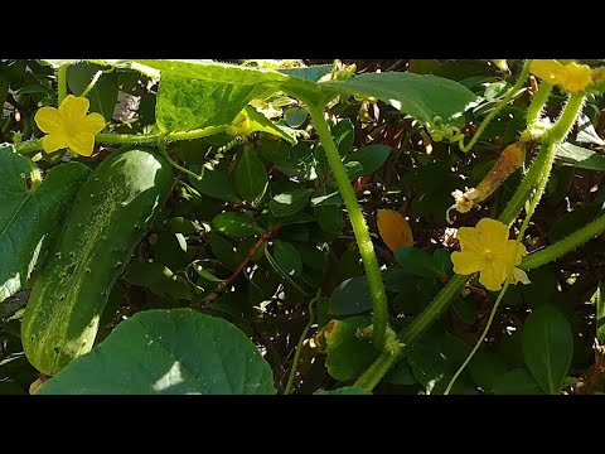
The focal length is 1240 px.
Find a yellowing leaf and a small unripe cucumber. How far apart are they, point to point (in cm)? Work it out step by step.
Yellowing leaf: at (393, 230), depth ≈ 81.7 cm
Small unripe cucumber: at (92, 255), depth ≈ 76.8 cm
Gap across the image ≈ 19.1 cm
Depth gap = 81.7 - 76.8 = 4.9 cm
Total distance = sqrt(gap across the image^2 + depth gap^2) = sqrt(19.1^2 + 4.9^2) = 19.7 cm
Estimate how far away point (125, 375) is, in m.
0.603
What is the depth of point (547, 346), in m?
0.697
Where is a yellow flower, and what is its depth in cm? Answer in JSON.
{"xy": [487, 252], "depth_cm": 69.9}
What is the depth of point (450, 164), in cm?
85.4
